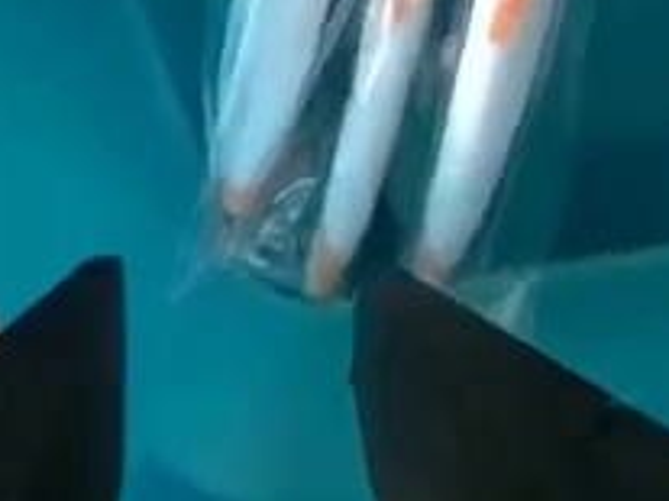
Q1. In this picture, how far from the camera is point [143, 121]?
A1. 16.9cm

Q2. please estimate depth for point [602, 479]
A2. 7.0cm

Q3. What is the range offset of point [551, 95] behind point [24, 33]?
A3. 3.6cm

Q4. Is point [570, 202] in excess of 44cm from the lens? Return a boolean.
A4. false

Q5. How far does the camera sit from point [66, 195]?
A5. 14.7cm

Q6. Say the depth of point [147, 176].
A6. 16.6cm

